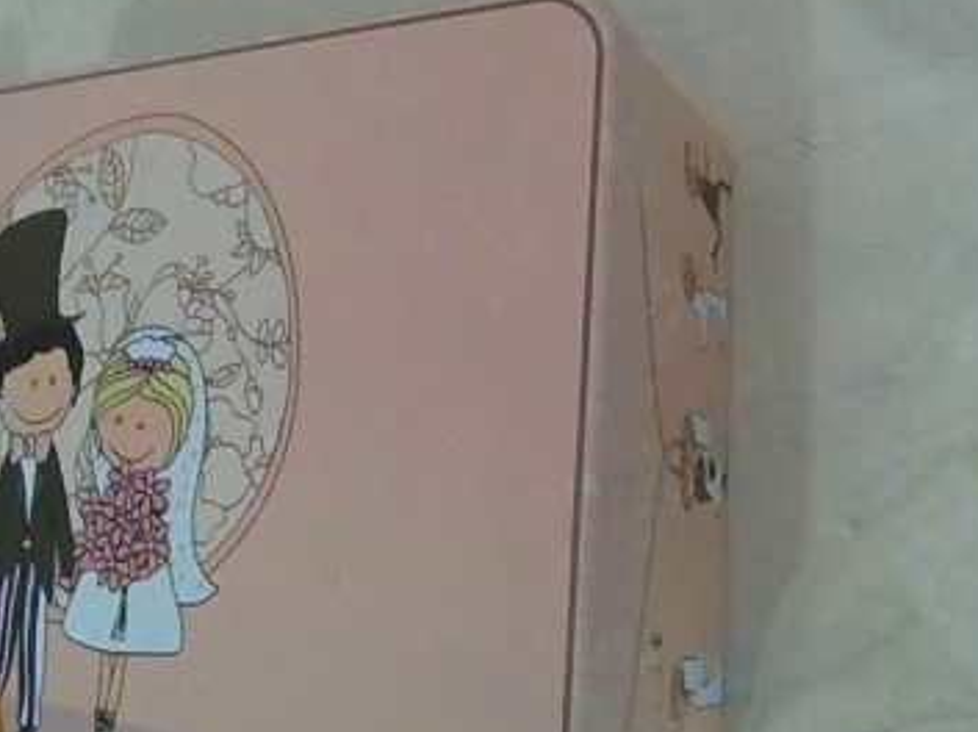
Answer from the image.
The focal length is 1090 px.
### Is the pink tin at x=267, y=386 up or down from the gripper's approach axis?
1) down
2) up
1

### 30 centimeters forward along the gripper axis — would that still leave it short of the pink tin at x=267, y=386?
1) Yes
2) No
2

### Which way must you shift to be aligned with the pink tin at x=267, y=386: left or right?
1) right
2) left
2

